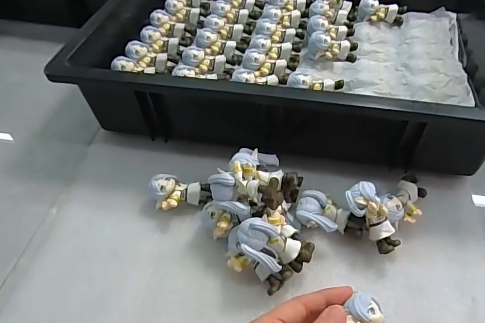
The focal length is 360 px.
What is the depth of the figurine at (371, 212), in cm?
30.7
